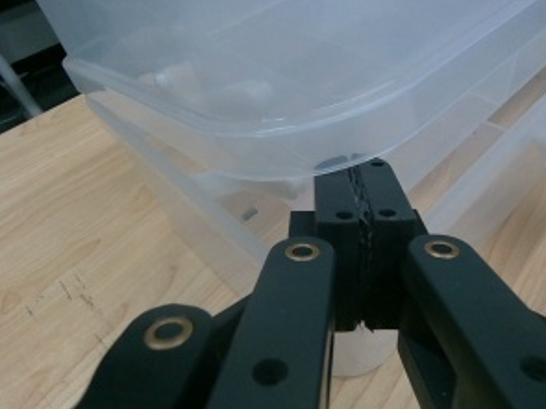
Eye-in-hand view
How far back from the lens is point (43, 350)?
~23.2 centimetres
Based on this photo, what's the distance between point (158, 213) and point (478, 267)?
~24.7 centimetres
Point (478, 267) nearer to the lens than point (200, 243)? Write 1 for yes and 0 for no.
1
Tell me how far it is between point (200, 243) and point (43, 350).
~10.0 centimetres
